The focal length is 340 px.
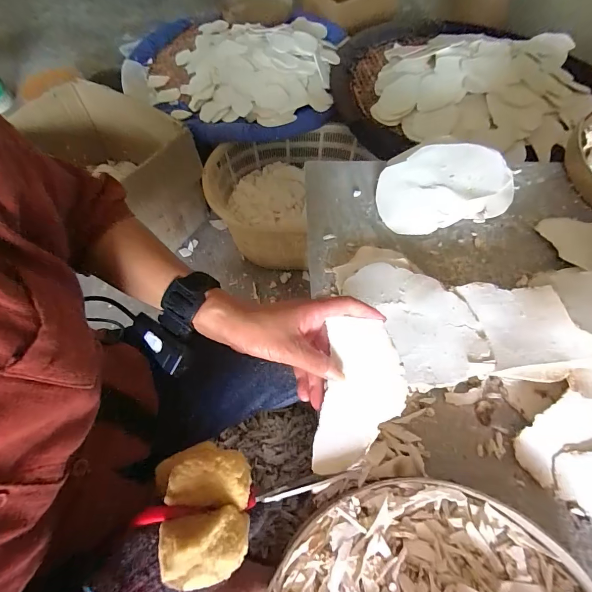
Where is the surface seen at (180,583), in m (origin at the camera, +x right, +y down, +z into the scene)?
(-0.074, 0.181, 0.218)

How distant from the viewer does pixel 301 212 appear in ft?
3.747

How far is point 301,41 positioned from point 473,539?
4.400 feet

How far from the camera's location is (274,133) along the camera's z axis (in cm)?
108.8

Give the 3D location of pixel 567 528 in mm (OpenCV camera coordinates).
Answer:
(265, 227, 355)

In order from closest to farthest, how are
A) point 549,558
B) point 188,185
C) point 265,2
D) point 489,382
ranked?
1. point 549,558
2. point 489,382
3. point 188,185
4. point 265,2

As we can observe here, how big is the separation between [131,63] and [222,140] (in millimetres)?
615

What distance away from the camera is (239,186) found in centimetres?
117.6

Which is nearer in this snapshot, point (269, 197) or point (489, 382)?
point (489, 382)

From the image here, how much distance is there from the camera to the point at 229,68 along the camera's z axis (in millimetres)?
1087

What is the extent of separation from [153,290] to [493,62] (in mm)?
1148

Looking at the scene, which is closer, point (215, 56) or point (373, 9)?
point (215, 56)

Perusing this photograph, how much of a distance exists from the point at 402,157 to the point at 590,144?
0.948 ft

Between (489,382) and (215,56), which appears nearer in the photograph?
(489,382)

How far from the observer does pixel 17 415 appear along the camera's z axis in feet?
0.614

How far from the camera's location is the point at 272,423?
0.723 meters

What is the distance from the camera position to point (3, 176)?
185 mm

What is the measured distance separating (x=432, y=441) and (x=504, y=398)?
0.345 feet

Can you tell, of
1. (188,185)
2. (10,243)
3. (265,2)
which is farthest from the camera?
(265,2)

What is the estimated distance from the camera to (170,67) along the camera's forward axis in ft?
4.525

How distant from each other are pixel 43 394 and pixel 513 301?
0.475m

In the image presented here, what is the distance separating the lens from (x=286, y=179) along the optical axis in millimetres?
1165

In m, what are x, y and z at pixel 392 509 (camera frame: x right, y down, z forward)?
(0.088, 0.197, 0.326)
